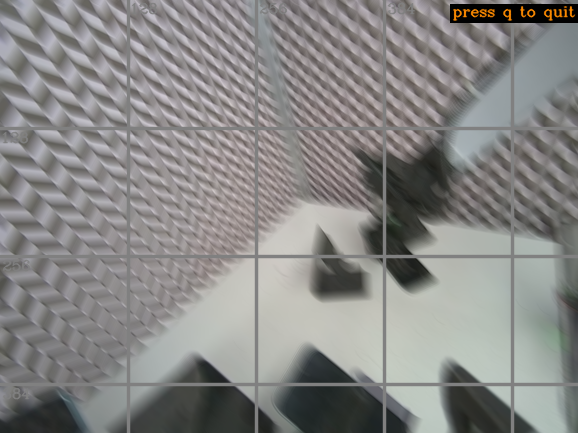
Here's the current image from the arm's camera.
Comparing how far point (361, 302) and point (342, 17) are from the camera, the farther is point (342, 17).
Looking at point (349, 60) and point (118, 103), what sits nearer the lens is point (118, 103).
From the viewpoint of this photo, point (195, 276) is 67.5 centimeters away.
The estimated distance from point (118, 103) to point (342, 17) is 50.6 centimeters.
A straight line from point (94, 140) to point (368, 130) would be 60.9 centimeters long.
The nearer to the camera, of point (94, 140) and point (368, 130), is point (94, 140).
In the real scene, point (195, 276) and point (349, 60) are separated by 65.6 centimeters, point to point.
